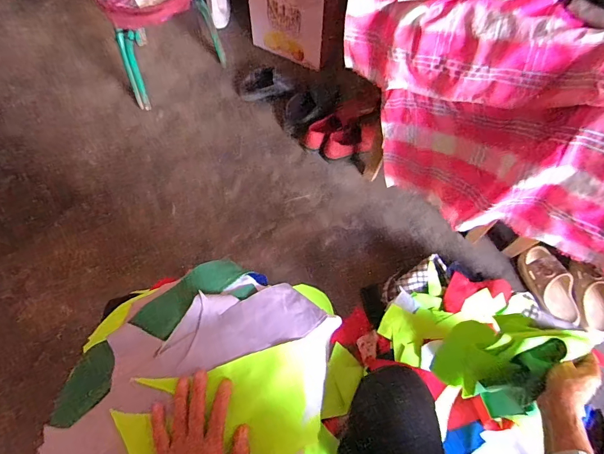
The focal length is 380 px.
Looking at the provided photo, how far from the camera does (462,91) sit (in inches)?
29.37

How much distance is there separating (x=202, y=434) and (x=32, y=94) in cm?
135.2

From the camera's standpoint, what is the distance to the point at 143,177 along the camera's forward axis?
44.34 inches

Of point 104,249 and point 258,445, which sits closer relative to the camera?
point 258,445

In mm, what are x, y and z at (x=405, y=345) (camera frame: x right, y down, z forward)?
(239, 273, 879)

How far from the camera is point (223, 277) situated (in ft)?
1.785

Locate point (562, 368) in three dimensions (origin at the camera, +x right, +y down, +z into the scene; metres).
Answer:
(0.363, 0.197, 0.529)

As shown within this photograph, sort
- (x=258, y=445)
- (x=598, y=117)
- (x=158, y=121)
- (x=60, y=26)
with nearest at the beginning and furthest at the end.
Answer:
(x=258, y=445), (x=598, y=117), (x=158, y=121), (x=60, y=26)

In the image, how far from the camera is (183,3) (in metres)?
1.130

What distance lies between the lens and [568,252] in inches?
29.90

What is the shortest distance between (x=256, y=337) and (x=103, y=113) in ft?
3.563

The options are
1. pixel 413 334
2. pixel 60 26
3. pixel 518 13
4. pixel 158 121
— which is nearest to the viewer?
pixel 518 13

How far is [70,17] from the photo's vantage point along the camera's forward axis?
1.468m

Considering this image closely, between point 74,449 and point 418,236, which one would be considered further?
point 418,236

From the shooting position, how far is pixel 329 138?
1169mm

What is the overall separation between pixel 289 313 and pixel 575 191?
54.5cm

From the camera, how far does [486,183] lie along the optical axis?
0.832m

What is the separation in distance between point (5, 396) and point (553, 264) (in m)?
1.389

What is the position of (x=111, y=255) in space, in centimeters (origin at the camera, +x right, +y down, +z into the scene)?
(-51.8, 7.9, 103.4)

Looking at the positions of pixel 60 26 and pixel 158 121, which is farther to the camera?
pixel 60 26

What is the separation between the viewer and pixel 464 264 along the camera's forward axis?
3.522 ft

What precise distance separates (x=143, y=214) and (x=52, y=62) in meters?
0.768

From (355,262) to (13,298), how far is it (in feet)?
2.933
